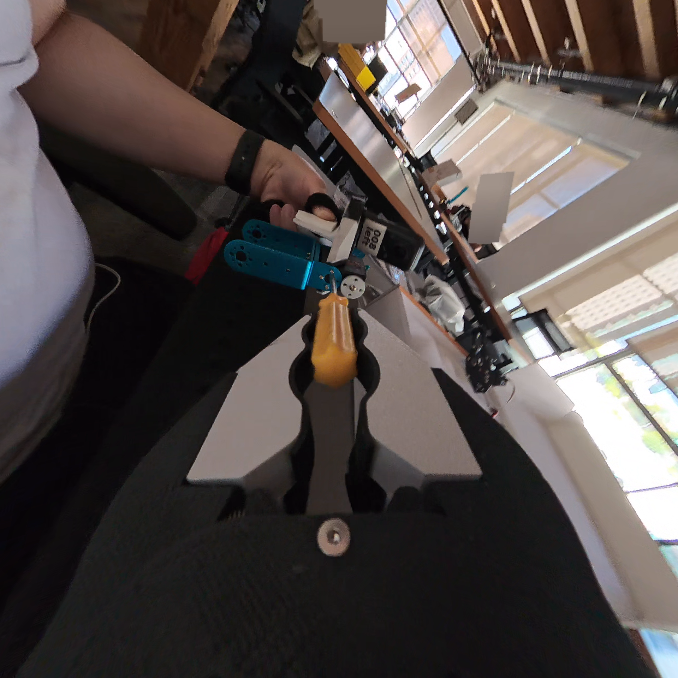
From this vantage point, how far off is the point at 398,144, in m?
Close to 2.27 m.

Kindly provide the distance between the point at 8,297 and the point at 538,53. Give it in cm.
Best guess: 786 cm.

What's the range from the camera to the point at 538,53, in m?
Roughly 4.99 m from the viewpoint.

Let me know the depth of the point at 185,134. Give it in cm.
Roughly 28 cm from the viewpoint.

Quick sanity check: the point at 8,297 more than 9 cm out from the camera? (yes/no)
Yes.

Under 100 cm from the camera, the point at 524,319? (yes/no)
No.

